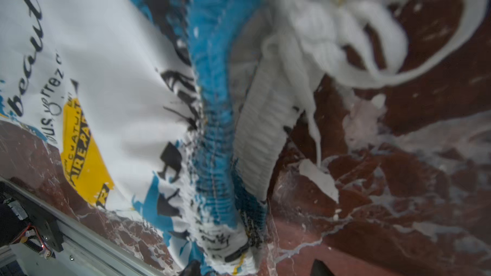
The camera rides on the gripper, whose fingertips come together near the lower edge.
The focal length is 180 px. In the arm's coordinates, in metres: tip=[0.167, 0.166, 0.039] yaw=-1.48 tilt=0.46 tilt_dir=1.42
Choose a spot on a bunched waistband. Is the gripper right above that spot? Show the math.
Bunched waistband: at (225, 197)
Going straight down, the gripper lands at: (272, 229)
Gap right in the picture ≈ -0.007 m
Gap up in the picture ≈ 0.042 m
Picture right, in the arm's axes = (cos(yaw), sin(yaw)) = (cos(-1.48), sin(-1.48)) = (0.091, -0.996)
Picture up, in the arm's axes = (-sin(yaw), cos(yaw)) = (0.996, 0.091)
Move = gap right × picture right + gap up × picture up = -0.007 × (0.091, -0.996) + 0.042 × (0.996, 0.091) = (0.041, 0.011) m
Target = tip + move = (0.167, 0.166) + (0.041, 0.011) = (0.208, 0.177) m
Length of the move = √(0.041² + 0.011²) = 0.042 m
Lined up (within 0.02 m)? 0.042 ≥ 0.02, so no
